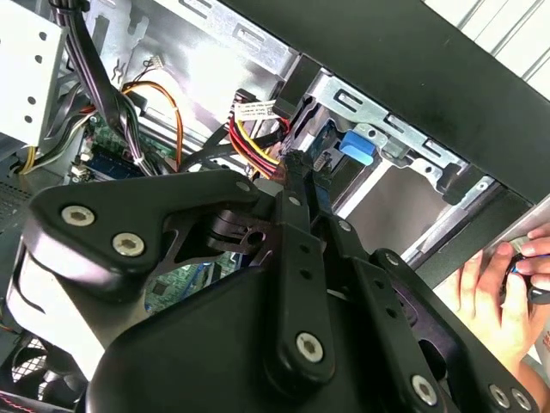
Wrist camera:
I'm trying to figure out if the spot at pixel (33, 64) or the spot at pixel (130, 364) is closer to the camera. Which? The spot at pixel (130, 364)
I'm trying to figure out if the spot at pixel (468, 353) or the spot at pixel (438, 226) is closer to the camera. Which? The spot at pixel (468, 353)
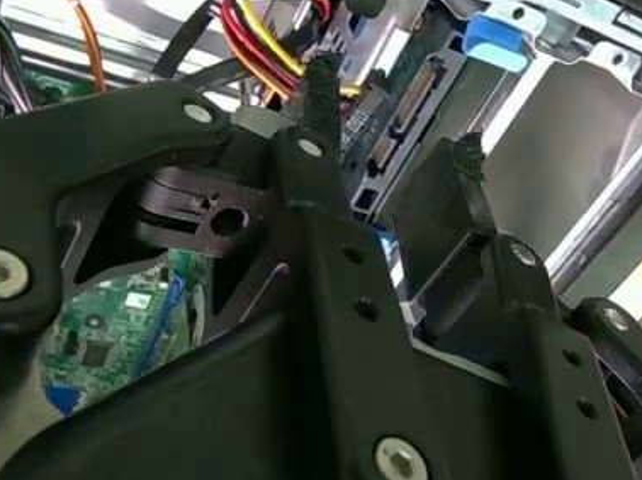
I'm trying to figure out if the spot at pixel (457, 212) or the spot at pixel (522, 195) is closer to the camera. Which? The spot at pixel (457, 212)
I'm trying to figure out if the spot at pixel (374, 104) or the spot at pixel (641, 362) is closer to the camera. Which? The spot at pixel (641, 362)
